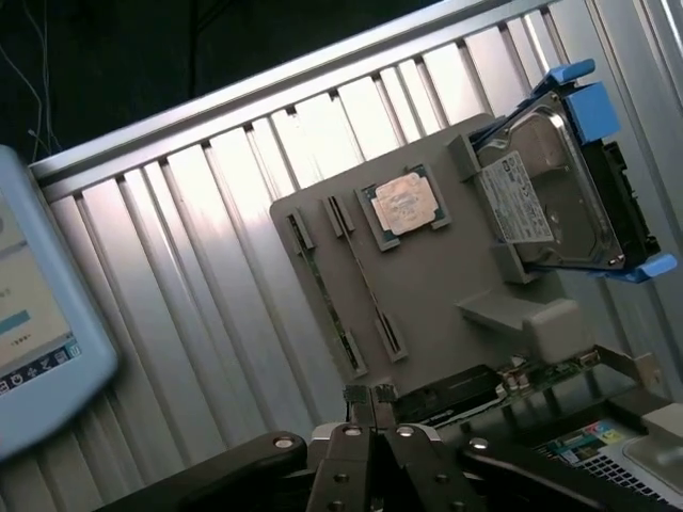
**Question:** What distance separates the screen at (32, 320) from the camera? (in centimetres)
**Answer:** Roughly 33.0 centimetres.

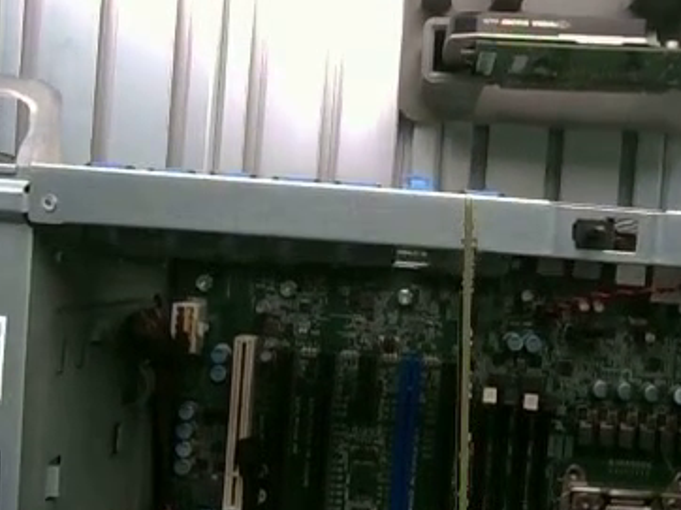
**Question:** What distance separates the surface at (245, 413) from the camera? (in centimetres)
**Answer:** Roughly 35.8 centimetres.

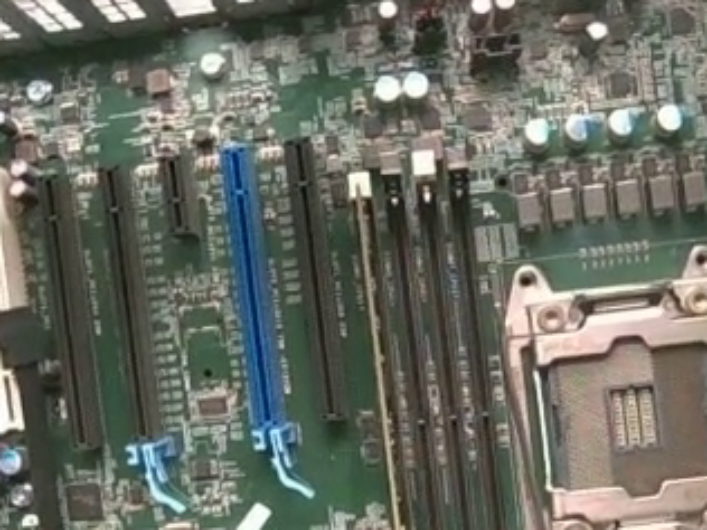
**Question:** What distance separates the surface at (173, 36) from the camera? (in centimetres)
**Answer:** Roughly 30.0 centimetres.

